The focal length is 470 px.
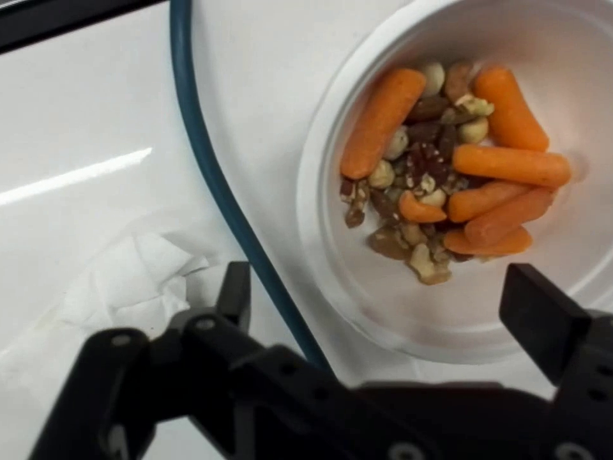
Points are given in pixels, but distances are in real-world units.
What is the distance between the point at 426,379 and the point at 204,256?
0.487ft

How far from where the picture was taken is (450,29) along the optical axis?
7.04 inches

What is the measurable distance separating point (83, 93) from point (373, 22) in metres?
0.127

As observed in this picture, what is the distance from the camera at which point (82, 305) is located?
8.05 inches

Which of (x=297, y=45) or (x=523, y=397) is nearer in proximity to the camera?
(x=523, y=397)

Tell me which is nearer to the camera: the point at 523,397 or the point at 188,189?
the point at 523,397

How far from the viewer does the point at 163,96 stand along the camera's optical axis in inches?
7.91

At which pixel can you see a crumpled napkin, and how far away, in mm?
(130,280), 206 mm

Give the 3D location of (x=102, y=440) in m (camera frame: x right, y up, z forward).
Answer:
(-0.035, -0.036, 0.078)

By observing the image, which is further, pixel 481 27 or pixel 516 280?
pixel 481 27

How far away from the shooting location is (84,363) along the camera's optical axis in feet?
0.320

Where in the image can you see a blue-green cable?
(219, 186)

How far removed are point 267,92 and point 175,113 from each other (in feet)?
0.135

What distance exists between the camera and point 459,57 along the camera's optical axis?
0.200 metres

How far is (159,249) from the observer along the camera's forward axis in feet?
0.676

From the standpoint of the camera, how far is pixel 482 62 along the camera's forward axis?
202mm

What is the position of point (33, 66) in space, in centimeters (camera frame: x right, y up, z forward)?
(-11.3, 6.8, 19.0)

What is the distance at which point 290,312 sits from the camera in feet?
0.717

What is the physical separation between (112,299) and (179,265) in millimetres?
33
